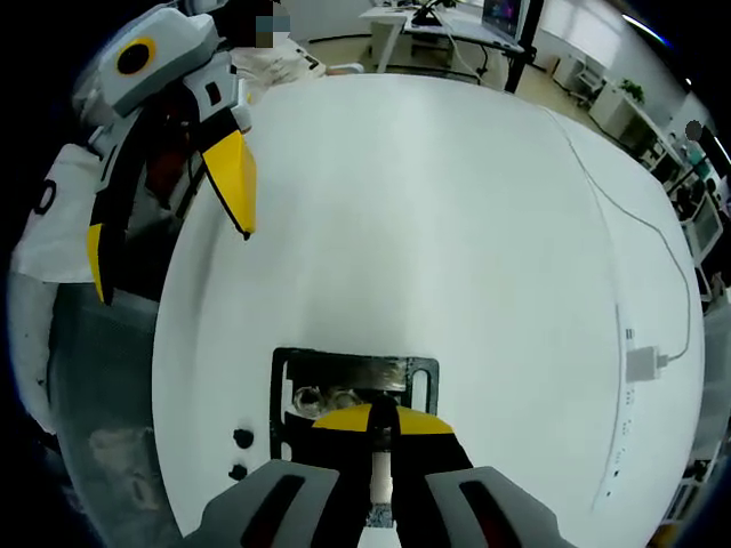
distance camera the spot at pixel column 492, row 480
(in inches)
1.8 inches

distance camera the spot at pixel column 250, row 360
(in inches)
7.5 inches

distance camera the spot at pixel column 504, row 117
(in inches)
11.3 inches

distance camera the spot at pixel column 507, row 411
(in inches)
6.8 inches

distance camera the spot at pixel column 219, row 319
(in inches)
7.9 inches

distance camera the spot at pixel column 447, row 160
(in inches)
9.9 inches

